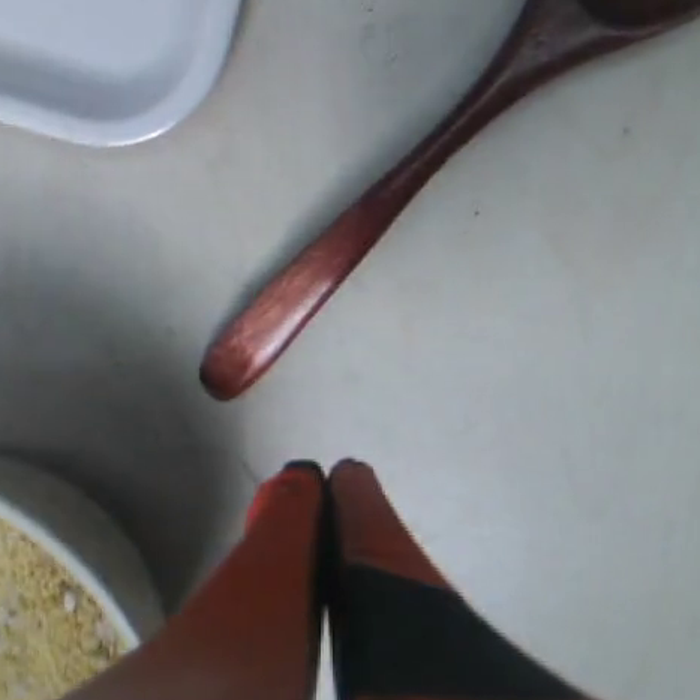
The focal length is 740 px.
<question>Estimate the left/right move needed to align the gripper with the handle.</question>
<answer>Right: 51 mm.</answer>
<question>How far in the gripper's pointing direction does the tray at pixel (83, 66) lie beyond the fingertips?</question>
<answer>95 mm.</answer>
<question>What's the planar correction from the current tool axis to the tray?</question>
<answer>Left: 62 mm, up: 65 mm.</answer>
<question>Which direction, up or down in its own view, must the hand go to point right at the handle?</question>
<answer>Up.</answer>
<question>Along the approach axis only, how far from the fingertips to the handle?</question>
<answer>77 mm.</answer>
